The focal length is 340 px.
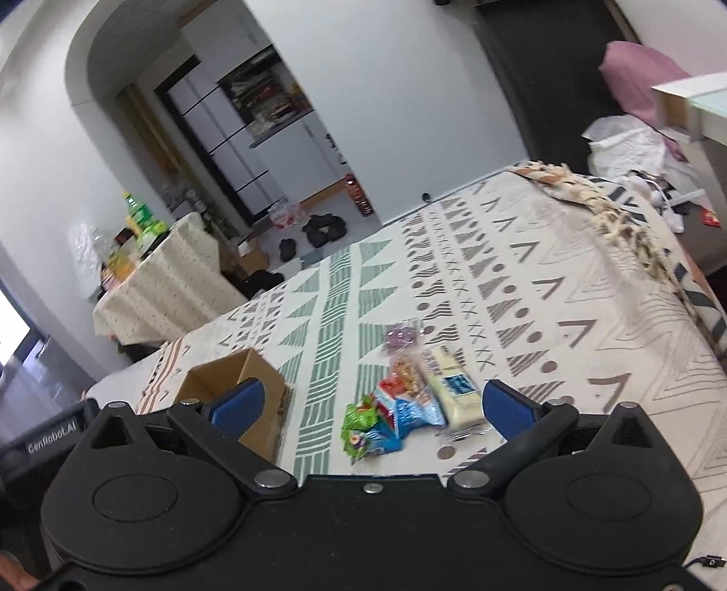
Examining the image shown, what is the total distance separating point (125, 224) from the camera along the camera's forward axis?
1.554 meters

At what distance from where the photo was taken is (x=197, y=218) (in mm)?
1172

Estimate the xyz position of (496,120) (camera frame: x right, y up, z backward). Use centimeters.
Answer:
(59.2, 85.2, -138.1)

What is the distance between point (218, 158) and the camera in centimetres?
299.3

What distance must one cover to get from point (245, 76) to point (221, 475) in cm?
326.9

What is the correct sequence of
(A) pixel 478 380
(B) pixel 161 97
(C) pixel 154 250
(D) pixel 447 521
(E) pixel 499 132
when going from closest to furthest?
1. (D) pixel 447 521
2. (A) pixel 478 380
3. (C) pixel 154 250
4. (E) pixel 499 132
5. (B) pixel 161 97

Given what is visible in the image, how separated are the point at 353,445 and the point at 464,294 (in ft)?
0.816

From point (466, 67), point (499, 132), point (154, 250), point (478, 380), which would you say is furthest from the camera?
point (499, 132)

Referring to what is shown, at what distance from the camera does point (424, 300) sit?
0.485 meters

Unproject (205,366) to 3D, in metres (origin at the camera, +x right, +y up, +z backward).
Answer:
(-0.257, -0.103, -0.471)

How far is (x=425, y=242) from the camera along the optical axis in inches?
23.51

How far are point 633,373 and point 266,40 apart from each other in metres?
3.015

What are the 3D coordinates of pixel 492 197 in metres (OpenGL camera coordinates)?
(0.221, 0.186, -0.576)

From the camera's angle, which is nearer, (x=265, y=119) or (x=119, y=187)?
(x=119, y=187)

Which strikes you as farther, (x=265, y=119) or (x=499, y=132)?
(x=265, y=119)

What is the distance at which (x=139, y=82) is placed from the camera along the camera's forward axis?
7.683ft

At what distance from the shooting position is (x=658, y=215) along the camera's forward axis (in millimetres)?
303

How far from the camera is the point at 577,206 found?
0.397 meters

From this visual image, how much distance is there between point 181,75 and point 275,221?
1.915 meters

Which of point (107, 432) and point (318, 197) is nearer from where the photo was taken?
point (107, 432)

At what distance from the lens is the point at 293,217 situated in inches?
104.33

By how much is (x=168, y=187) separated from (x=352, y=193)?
6.959ft

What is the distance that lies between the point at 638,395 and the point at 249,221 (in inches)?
145.08
